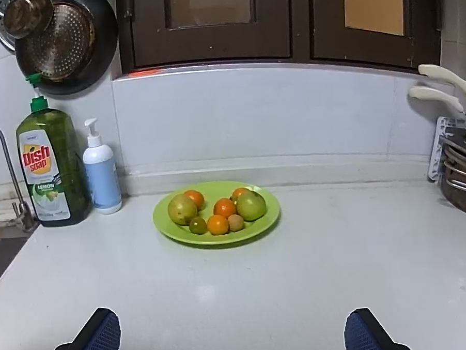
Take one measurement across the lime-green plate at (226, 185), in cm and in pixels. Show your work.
True span ≈ 21.8 cm
Edge pixels: (153, 215), (279, 211)
Span in the image = √((279 − 153)² + (215 − 211)²) = 126 px
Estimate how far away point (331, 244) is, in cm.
47.9
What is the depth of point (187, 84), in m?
0.57
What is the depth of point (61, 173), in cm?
51.2
